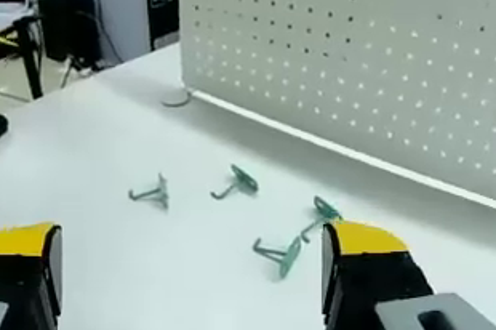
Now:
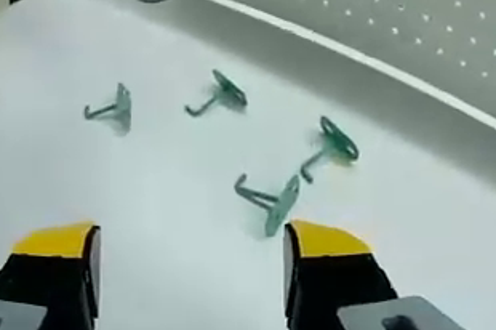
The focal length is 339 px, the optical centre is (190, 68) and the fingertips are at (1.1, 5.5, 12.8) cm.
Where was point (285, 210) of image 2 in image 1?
[292, 260]
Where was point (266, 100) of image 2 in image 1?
[273, 186]
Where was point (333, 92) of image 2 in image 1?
[326, 179]
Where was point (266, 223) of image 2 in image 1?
[279, 269]
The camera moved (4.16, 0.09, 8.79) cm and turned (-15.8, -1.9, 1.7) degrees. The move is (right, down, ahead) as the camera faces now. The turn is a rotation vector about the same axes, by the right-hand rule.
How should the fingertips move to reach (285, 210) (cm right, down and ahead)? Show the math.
In image 1: (292, 260)
Lens distortion: too large to triangulate
Estimated depth ~ 19.9 cm
Right of the camera ~ 6.1 cm
Down from the camera ~ 9.1 cm
From the fingertips = (right, down, depth) - fingertips = (6.1, 9.1, 19.9) - (1.1, 5.5, 12.8) = (5.0, 3.6, 7.1) cm
Between the fingers? no
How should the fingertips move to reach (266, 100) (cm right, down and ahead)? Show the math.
In image 1: (273, 186)
Lens distortion: too large to triangulate
Estimated depth ~ 29.2 cm
Right of the camera ~ 6.7 cm
Down from the camera ~ 2.7 cm
From the fingertips = (right, down, depth) - fingertips = (6.7, 2.7, 29.2) - (1.1, 5.5, 12.8) = (5.6, -2.8, 16.4) cm
Between the fingers? no
